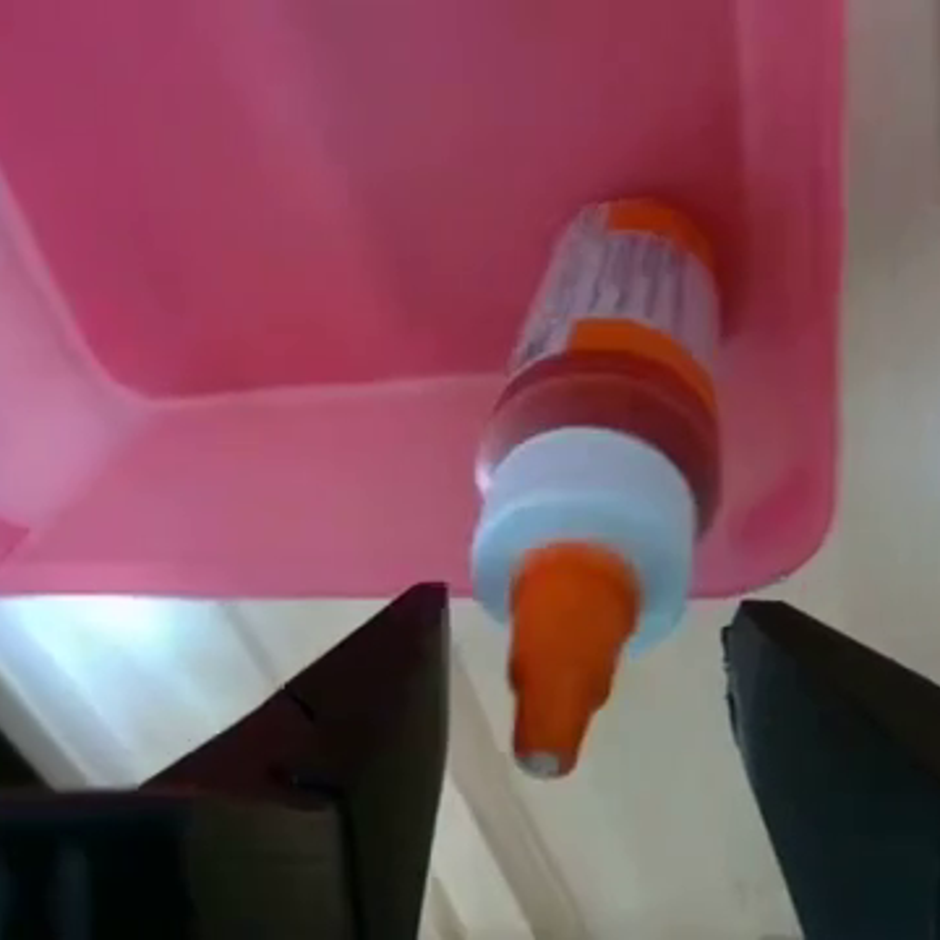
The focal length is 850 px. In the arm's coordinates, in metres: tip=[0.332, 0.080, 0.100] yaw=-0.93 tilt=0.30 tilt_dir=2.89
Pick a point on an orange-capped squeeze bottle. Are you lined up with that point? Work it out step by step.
Orange-capped squeeze bottle: at (591, 447)
Going straight down, the gripper lands at: (599, 626)
Error right in the image: about -0.002 m
Error up in the image: about 0.024 m
Image right, in the arm's axes = (cos(yaw), sin(yaw)) = (cos(-0.93), sin(-0.93)) = (0.598, -0.802)
Image up, in the arm's axes = (-sin(yaw), cos(yaw)) = (0.802, 0.598)
Move = error right * image right + error up * image up = -0.002 * (0.598, -0.802) + 0.024 * (0.802, 0.598) = (0.018, 0.016) m
Target = tip + move = (0.332, 0.080) + (0.018, 0.016) = (0.350, 0.096) m
Length of the move = sqrt(0.018^2 + 0.016^2) = 0.024 m
Lined up (within 0.02 m)? 0.024 >= 0.02, so no
